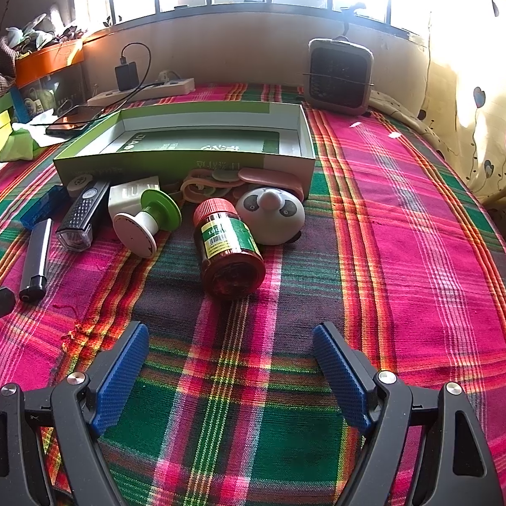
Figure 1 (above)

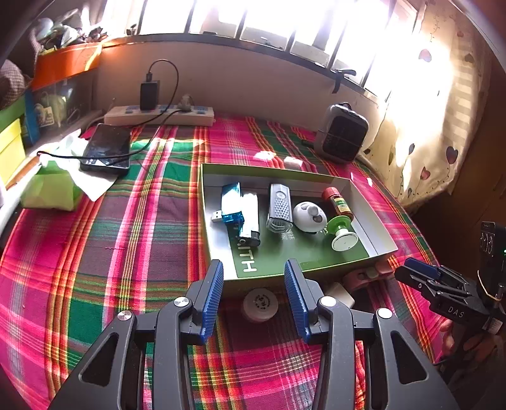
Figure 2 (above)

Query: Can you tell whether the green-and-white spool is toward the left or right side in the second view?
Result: Right
